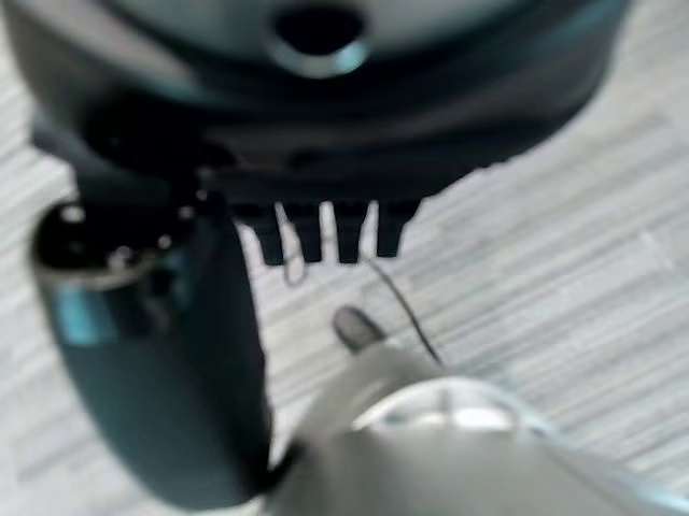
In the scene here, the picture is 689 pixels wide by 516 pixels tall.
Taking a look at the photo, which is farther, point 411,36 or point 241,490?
point 241,490

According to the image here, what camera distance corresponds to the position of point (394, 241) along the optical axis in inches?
7.31

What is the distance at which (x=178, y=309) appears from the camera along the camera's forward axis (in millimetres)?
53

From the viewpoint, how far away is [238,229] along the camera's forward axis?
67 mm

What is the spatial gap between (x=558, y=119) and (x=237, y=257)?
0.063 metres

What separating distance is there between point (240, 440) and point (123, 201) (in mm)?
53

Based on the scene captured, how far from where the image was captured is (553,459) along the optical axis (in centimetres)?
7.7

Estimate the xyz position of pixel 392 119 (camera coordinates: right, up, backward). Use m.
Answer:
(0.008, 0.023, -0.050)

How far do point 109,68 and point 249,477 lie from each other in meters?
0.083

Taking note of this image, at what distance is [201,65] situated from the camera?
4.4cm

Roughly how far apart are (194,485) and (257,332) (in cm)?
3.4

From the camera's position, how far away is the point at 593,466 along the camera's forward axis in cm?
8.3

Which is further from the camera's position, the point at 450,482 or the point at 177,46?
the point at 450,482

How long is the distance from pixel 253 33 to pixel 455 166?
40 millimetres

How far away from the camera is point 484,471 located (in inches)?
2.82

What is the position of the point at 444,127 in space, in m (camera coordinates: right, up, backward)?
(0.016, 0.023, -0.053)

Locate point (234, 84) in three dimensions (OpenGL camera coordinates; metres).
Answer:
(-0.015, 0.026, -0.045)

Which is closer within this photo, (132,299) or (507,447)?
(132,299)

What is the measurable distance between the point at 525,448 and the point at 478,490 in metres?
0.028

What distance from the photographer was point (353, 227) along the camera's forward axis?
149 millimetres

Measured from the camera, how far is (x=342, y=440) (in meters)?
0.101
